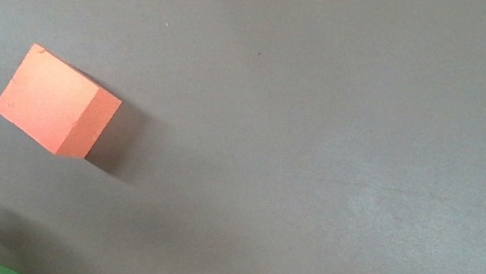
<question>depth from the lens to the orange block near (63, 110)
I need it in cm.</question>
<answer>Approximately 32.5 centimeters.</answer>
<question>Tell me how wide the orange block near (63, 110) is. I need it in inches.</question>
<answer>Approximately 3.1 inches.</answer>
